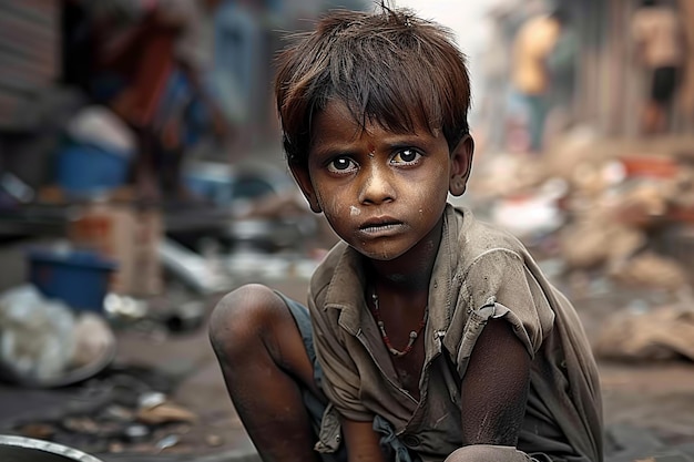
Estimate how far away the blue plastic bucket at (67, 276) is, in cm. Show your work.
Endpoints: (29, 268), (116, 268)
True size ≈ 37.7 cm
Size in the image = 116 - 29 = 87 px
Focal length ≈ 870 px
Distance = focal length * true size / size in the image = 870 * 37.7 / 87 = 377.0 cm
